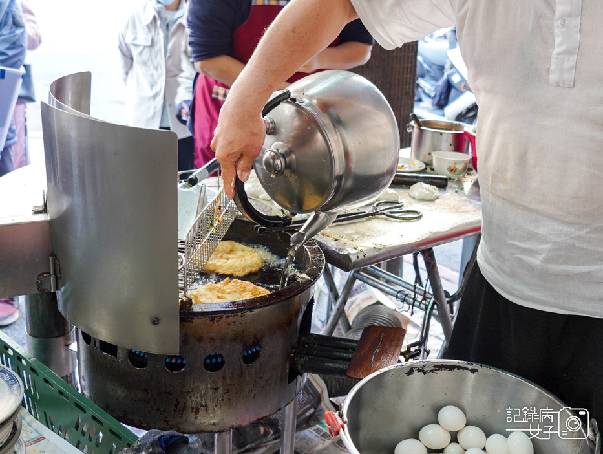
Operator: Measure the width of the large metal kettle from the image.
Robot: 0.23 m
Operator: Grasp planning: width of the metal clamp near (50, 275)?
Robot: 0.03 m
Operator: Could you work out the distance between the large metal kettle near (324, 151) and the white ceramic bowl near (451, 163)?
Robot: 0.86 m
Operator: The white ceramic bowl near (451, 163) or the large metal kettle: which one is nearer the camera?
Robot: The large metal kettle
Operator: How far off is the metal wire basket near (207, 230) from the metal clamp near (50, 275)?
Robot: 0.26 m
